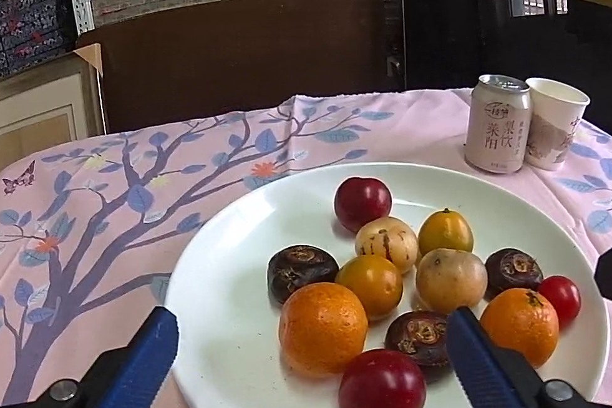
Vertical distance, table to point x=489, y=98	7 cm.
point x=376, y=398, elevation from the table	4 cm.
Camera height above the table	18 cm.
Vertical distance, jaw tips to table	8 cm.
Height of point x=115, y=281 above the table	0 cm.
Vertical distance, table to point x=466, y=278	4 cm.
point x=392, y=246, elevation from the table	3 cm.
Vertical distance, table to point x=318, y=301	5 cm.
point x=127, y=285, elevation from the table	0 cm.
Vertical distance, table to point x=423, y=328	3 cm.
